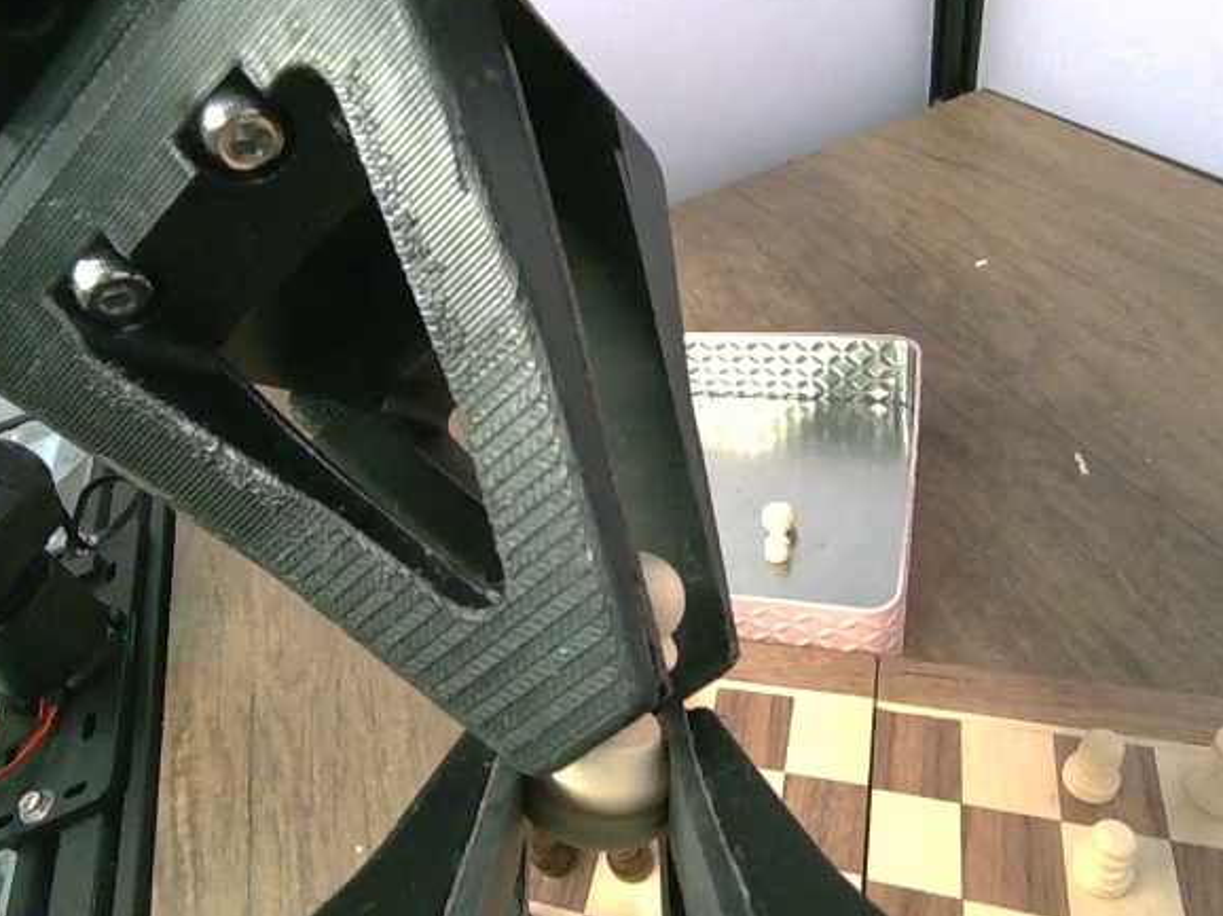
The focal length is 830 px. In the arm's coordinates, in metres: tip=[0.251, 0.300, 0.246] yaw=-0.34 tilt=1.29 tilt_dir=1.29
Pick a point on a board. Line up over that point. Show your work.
Board: at (915, 766)
Spot straight below the gripper: (593, 756)
Error right in the picture: about 0.075 m
Error up in the picture: about 0.098 m
Picture right, in the arm's axes = (cos(yaw), sin(yaw)) = (cos(-0.34), sin(-0.34)) = (0.943, -0.333)
Picture up, in the arm's axes = (-sin(yaw), cos(yaw)) = (0.333, 0.943)
Move = error right * picture right + error up * picture up = 0.075 * (0.943, -0.333) + 0.098 * (0.333, 0.943) = (0.103, 0.067) m
New position = tip + move = (0.251, 0.300) + (0.103, 0.067) = (0.354, 0.367) m
Length of the move = sqrt(0.103^2 + 0.067^2) = 0.123 m
Already lined up (within 0.02 m)? 0.123 >= 0.02, so no
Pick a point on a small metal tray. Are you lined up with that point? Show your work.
Small metal tray: at (807, 417)
Spot straight below the gripper: (593, 756)
Error right in the picture: about 0.077 m
Error up in the picture: about 0.310 m
Picture right, in the arm's axes = (cos(yaw), sin(yaw)) = (cos(-0.34), sin(-0.34)) = (0.943, -0.333)
Picture up, in the arm's axes = (-sin(yaw), cos(yaw)) = (0.333, 0.943)
Move = error right * picture right + error up * picture up = 0.077 * (0.943, -0.333) + 0.310 * (0.333, 0.943) = (0.176, 0.267) m
New position = tip + move = (0.251, 0.300) + (0.176, 0.267) = (0.427, 0.567) m
Length of the move = sqrt(0.176^2 + 0.267^2) = 0.320 m
Lined up (within 0.02 m)? 0.320 >= 0.02, so no
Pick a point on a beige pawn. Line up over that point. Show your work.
Beige pawn: at (1094, 766)
Spot straight below the gripper: (593, 756)
Error right in the picture: about 0.125 m
Error up in the picture: about 0.082 m
Picture right, in the arm's axes = (cos(yaw), sin(yaw)) = (cos(-0.34), sin(-0.34)) = (0.943, -0.333)
Picture up, in the arm's axes = (-sin(yaw), cos(yaw)) = (0.333, 0.943)
Move = error right * picture right + error up * picture up = 0.125 * (0.943, -0.333) + 0.082 * (0.333, 0.943) = (0.145, 0.036) m
New position = tip + move = (0.251, 0.300) + (0.145, 0.036) = (0.396, 0.336) m
Length of the move = sqrt(0.145^2 + 0.036^2) = 0.149 m
Already lined up (within 0.02 m)? 0.149 >= 0.02, so no
